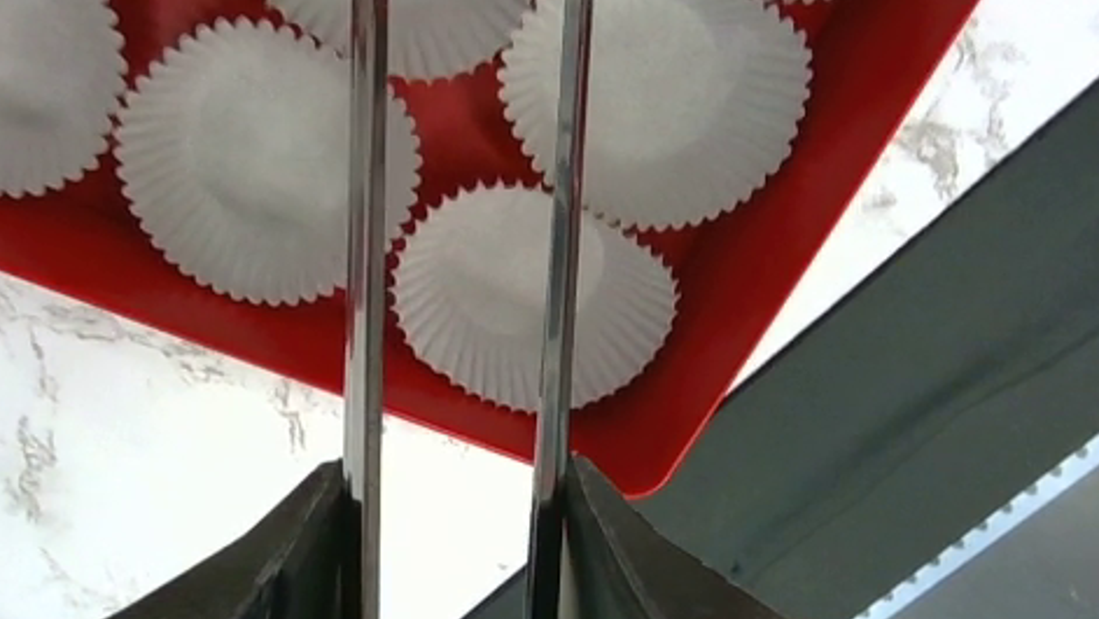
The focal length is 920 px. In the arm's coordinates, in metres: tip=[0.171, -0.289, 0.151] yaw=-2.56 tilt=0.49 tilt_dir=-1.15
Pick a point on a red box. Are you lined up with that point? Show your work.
Red box: pixel (71, 241)
Spot straight below the gripper: (423, 276)
Gap right in the picture: about -0.089 m
Gap up in the picture: about 0.016 m
Picture right, in the arm's axes = (cos(yaw), sin(yaw)) = (cos(-2.56), sin(-2.56)) = (-0.836, -0.549)
Picture up, in the arm's axes = (-sin(yaw), cos(yaw)) = (0.549, -0.836)
Move = gap right * picture right + gap up * picture up = -0.089 * (-0.836, -0.549) + 0.016 * (0.549, -0.836) = (0.083, 0.035) m
New position = tip + move = (0.171, -0.289) + (0.083, 0.035) = (0.254, -0.254) m
Distance to move = sqrt(0.083^2 + 0.035^2) = 0.090 m
Lined up (within 0.02 m)? 0.090 >= 0.02, so no
